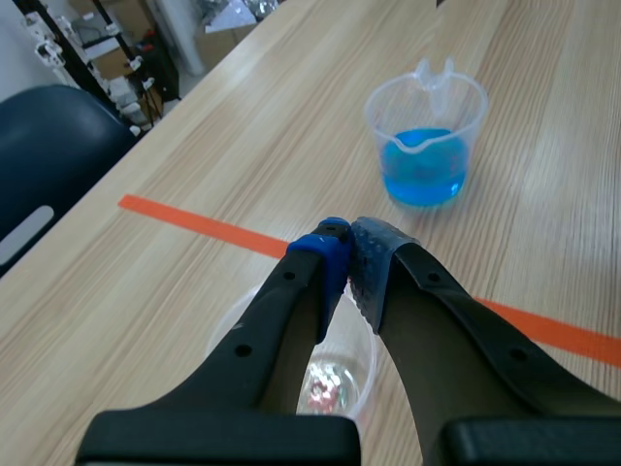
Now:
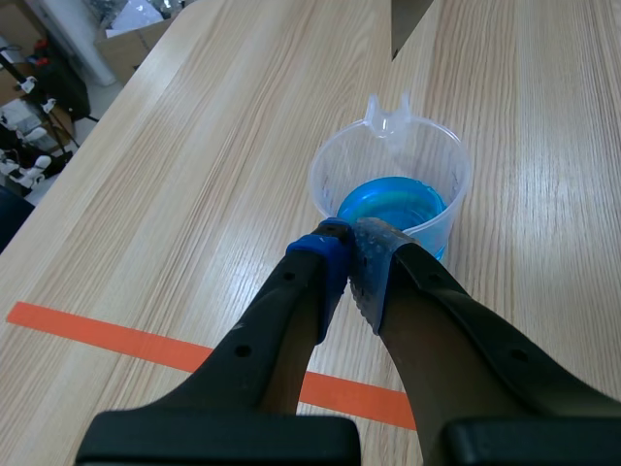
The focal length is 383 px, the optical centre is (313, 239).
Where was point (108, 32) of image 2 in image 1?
[206, 28]
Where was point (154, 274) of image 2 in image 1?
[232, 185]
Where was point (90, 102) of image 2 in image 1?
[179, 87]
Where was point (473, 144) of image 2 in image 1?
[506, 118]
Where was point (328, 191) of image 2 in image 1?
[378, 125]
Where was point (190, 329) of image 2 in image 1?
[254, 223]
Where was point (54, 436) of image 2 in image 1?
[145, 279]
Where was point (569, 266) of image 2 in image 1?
[564, 210]
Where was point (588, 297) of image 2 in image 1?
[574, 232]
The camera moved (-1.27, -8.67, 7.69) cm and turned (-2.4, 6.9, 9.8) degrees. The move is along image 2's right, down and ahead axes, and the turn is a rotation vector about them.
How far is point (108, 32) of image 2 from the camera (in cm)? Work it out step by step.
In image 1: (206, 28)
Lens distortion: small
Without the rotation = (206, 28) rotated by (2.4, -6.9, -9.8) degrees = (112, 23)
Shift in y = 23 − 32 = -9 px, too small to triangulate
Depth ≈ 191.6 cm
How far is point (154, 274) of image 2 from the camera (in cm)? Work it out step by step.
In image 1: (232, 185)
Lens distortion: small
Without the rotation = (232, 185) rotated by (2.4, -6.9, -9.8) degrees = (172, 186)
Shift in y = 186 − 274 = -88 px
Pixels from centre = 186 − 239 = -53 px
Depth = (focal length × move down − pixels from centre × move ahead) ÷ shift = (383 × (-8.67) − (-53) × 7.69) ÷ (-88) = (-3320.61 − (-407.57)) ÷ (-88) = -2913.04 ÷ (-88) = 33.1 cm
